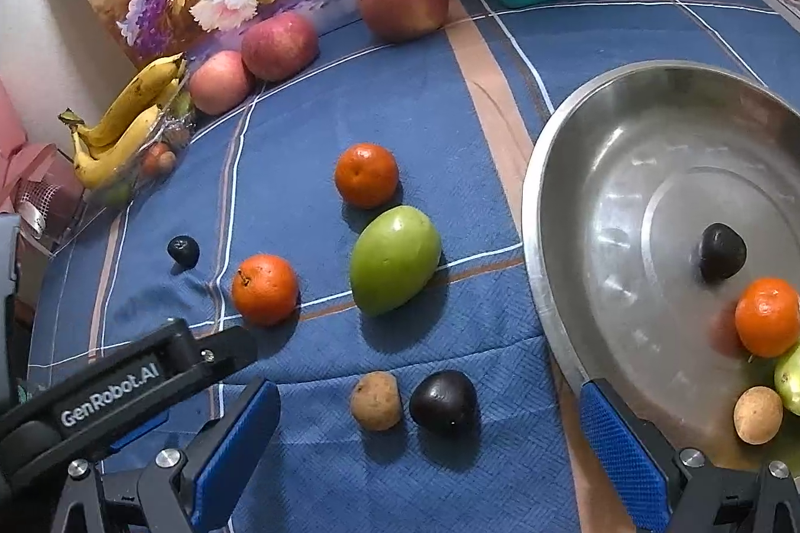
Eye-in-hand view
What's the actual width across the green fruit near 397,252? Answer: 5 centimeters wide.
